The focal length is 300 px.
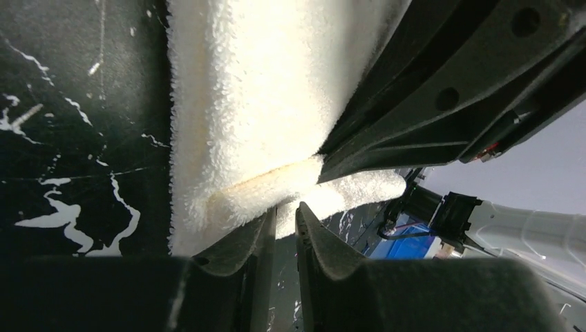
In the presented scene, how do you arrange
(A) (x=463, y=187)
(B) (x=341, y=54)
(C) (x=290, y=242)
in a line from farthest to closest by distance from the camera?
(A) (x=463, y=187), (C) (x=290, y=242), (B) (x=341, y=54)

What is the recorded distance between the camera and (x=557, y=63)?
96 millimetres

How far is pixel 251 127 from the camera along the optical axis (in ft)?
0.349

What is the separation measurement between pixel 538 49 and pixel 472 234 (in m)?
0.469

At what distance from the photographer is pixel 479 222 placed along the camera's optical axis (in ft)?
1.541

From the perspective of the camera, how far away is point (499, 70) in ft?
0.310

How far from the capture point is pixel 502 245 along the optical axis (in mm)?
441

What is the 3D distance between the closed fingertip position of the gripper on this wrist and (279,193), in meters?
0.021

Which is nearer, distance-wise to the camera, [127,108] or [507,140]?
[127,108]

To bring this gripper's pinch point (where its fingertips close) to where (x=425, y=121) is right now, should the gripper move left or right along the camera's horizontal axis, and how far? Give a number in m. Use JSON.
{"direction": "right", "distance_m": 0.058}

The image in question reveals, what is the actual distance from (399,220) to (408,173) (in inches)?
5.17

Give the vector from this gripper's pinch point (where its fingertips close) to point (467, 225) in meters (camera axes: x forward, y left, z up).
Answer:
(0.338, -0.298, -0.074)

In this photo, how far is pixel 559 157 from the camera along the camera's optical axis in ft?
2.078

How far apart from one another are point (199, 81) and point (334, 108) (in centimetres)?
7.2

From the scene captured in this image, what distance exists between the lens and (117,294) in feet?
0.103

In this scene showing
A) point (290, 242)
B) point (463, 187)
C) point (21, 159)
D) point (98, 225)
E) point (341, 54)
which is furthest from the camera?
point (463, 187)

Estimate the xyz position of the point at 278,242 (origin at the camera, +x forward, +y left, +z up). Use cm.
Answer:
(20.4, 0.6, -5.0)

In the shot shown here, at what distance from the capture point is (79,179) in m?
0.081

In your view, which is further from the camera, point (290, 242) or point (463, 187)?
point (463, 187)

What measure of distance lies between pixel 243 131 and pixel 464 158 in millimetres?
124

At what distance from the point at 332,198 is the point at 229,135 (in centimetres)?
9.5

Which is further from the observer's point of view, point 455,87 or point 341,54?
point 341,54

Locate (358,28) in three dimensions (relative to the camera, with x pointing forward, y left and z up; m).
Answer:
(0.130, -0.031, 0.061)

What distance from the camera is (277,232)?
15.5 centimetres

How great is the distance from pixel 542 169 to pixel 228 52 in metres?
0.827

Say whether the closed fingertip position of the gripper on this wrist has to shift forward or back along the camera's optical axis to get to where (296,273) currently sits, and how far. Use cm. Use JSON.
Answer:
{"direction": "forward", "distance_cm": 11.4}

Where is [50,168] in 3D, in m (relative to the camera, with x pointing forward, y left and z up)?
(0.074, 0.059, 0.000)
